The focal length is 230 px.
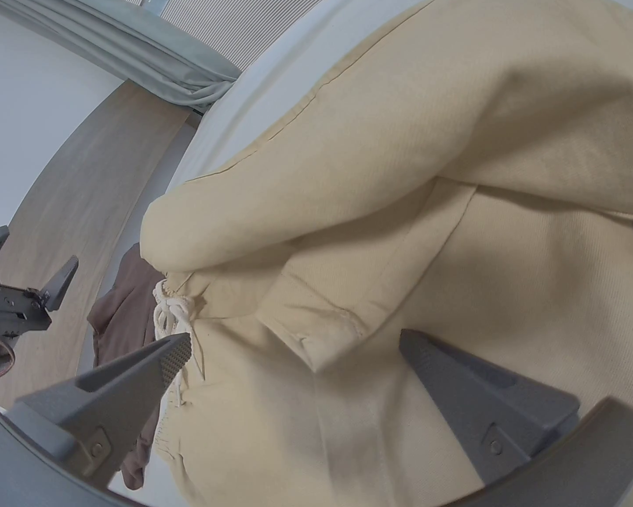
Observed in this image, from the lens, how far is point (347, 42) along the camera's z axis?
0.659ft

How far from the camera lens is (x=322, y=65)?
21.9cm

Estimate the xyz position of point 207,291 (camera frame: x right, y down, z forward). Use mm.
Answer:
(-97, 36, 191)

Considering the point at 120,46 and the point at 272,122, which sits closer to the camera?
the point at 272,122

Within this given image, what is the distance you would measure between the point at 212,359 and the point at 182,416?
58mm

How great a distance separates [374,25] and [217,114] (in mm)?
667

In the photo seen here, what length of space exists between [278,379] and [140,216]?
0.899m

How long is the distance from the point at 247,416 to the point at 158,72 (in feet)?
4.167

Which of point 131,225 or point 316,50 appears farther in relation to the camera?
point 131,225

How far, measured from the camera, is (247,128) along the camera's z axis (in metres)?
0.308

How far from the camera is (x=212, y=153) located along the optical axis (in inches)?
15.73

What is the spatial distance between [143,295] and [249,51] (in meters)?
1.172

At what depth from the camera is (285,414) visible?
10.1 cm

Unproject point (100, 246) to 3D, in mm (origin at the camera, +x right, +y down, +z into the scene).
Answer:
(-725, 0, 570)

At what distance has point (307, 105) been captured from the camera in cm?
19.3

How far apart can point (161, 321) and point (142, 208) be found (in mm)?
778

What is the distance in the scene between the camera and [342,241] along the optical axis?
11.8cm

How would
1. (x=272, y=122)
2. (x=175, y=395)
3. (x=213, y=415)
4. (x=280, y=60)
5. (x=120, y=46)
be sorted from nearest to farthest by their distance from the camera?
1. (x=213, y=415)
2. (x=175, y=395)
3. (x=272, y=122)
4. (x=280, y=60)
5. (x=120, y=46)

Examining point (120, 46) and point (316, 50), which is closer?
point (316, 50)

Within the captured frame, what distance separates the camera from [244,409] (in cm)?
11.6

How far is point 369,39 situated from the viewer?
155mm

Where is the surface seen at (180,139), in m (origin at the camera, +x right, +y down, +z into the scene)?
(-0.646, -0.532, 0.878)

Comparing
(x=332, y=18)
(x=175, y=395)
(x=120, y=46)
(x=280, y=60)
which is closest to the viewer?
(x=175, y=395)
